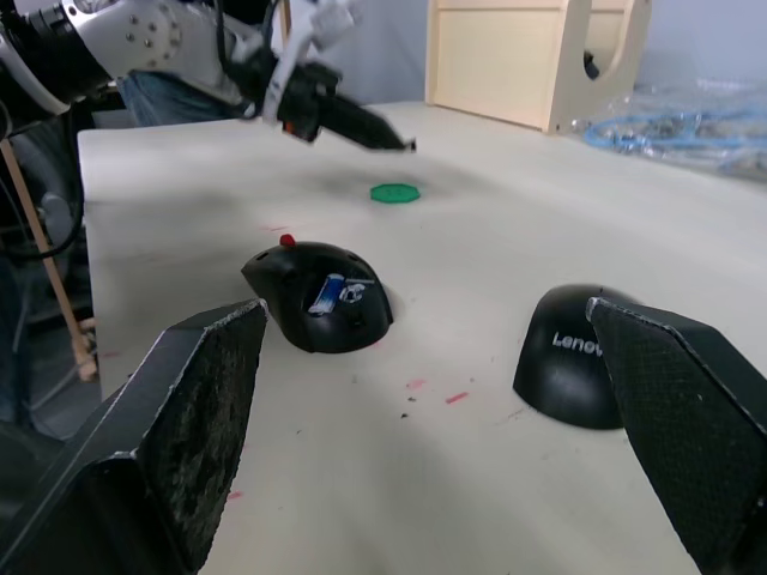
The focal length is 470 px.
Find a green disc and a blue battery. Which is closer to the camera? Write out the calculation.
Green disc: pixel (387, 192), depth ≈ 43.5 cm
Blue battery: pixel (333, 284), depth ≈ 24.9 cm
Compare the depths: 24.9 < 43.5
Closer: blue battery
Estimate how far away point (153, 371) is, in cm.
6.5
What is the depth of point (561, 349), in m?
0.203
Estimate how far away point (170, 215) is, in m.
0.401
